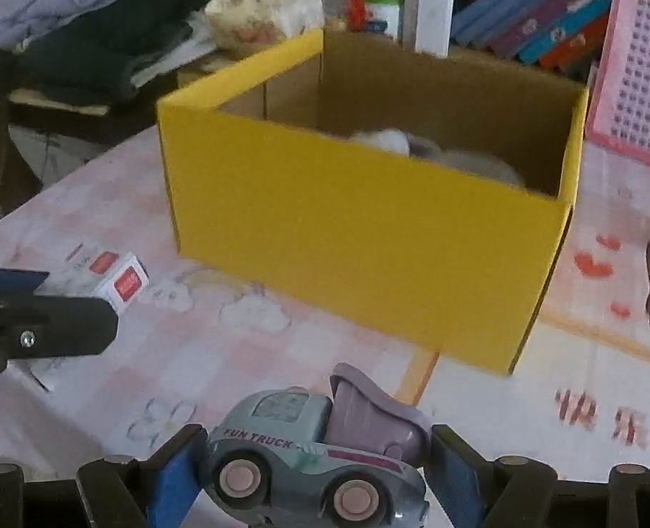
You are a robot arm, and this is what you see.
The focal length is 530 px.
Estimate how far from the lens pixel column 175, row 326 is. 32 cm
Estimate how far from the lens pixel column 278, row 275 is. 34 cm
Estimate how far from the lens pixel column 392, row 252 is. 29 cm
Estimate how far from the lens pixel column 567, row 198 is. 23 cm
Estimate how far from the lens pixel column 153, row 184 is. 46 cm
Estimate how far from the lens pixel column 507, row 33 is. 67 cm
